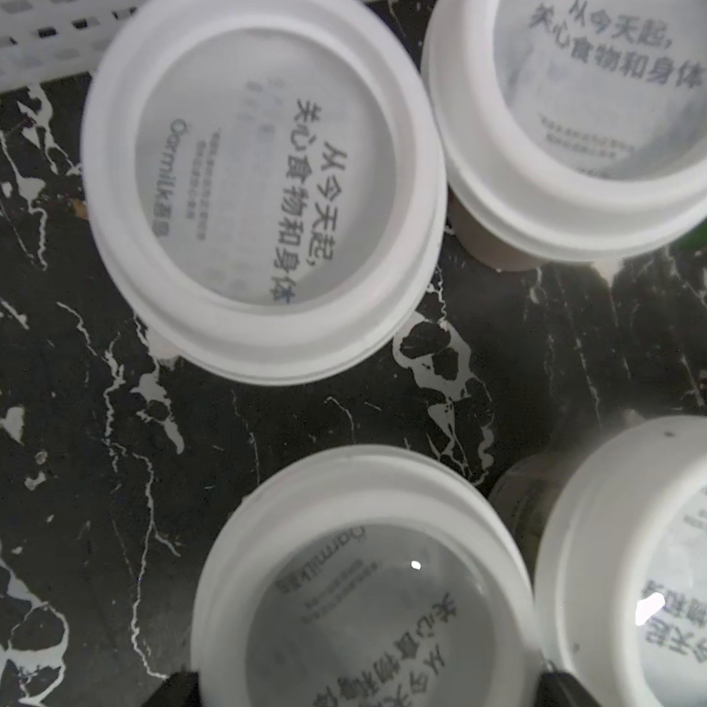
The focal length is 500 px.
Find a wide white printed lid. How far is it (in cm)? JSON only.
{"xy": [262, 160], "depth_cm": 9.9}
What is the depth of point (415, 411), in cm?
17.0
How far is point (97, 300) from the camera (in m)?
0.160
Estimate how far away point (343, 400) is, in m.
0.168
